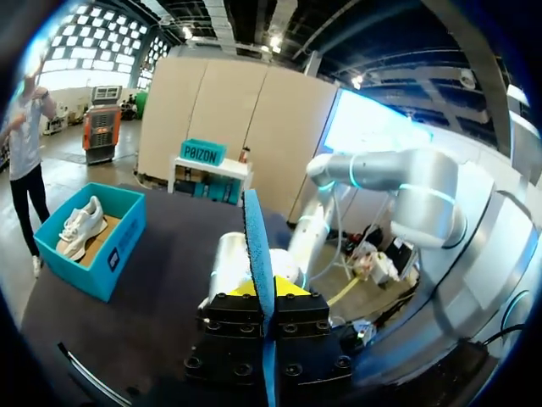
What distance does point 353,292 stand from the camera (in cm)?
165.7

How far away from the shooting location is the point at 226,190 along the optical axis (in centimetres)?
174.1

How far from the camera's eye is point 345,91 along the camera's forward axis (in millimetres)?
1390

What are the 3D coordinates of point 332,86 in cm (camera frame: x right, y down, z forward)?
(69.0, -132.7, 155.5)

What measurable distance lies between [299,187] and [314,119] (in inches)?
32.48

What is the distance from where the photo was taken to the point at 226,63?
1.537 meters

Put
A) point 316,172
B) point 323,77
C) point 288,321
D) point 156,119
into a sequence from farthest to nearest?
point 323,77 > point 156,119 > point 316,172 > point 288,321

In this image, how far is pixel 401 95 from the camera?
317.0 centimetres

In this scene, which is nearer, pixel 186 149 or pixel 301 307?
pixel 301 307

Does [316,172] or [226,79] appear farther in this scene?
[226,79]

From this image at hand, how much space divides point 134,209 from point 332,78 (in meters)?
6.268

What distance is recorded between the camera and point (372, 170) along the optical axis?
0.347 meters

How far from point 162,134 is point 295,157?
1756 mm

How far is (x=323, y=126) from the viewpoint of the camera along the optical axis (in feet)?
5.804

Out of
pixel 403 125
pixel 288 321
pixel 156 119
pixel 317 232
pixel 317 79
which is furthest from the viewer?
pixel 156 119

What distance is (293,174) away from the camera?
6.758 feet

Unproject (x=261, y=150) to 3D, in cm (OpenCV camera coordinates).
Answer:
(-9.4, -64.7, 195.8)

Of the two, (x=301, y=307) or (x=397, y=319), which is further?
(x=397, y=319)

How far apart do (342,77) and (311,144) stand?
4.304 meters

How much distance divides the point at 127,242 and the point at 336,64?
6.034 meters

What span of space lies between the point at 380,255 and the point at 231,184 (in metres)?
2.081

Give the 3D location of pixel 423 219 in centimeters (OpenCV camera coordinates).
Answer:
(25.0, 1.8, 21.0)

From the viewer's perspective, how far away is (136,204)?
0.470 meters
